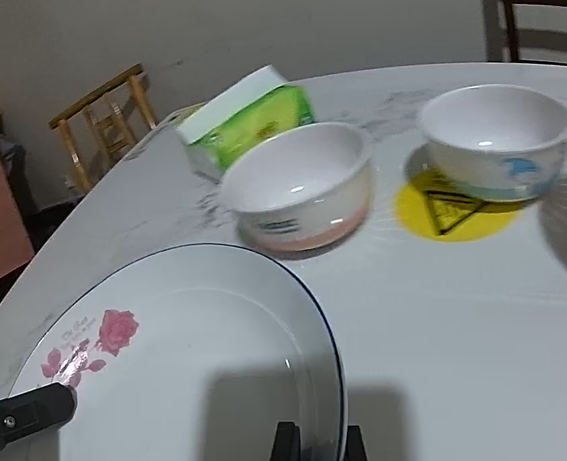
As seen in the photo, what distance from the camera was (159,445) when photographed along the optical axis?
0.14 m

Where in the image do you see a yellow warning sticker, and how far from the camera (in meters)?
(457, 205), 0.294 meters

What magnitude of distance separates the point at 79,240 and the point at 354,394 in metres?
0.47

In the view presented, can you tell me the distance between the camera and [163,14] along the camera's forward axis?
1.23m

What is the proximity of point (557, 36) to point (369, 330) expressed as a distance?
105.3cm

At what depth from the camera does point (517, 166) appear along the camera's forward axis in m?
0.23

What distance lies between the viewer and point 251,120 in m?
0.44

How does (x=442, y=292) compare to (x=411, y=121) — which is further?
(x=411, y=121)

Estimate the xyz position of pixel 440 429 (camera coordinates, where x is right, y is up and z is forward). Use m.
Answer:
(0.077, -0.095, 0.174)

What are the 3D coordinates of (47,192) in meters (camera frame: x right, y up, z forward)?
(-1.456, 0.310, 2.274)

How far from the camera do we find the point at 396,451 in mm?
175

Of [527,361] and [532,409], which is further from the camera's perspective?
[527,361]

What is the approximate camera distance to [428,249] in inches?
10.67

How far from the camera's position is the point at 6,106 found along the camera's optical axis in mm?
1836

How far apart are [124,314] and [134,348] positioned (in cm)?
1.8

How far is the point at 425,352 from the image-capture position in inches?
8.33

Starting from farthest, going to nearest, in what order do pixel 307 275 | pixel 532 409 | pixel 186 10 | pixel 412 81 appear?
pixel 186 10 > pixel 412 81 > pixel 307 275 > pixel 532 409

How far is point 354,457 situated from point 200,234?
33.1 cm
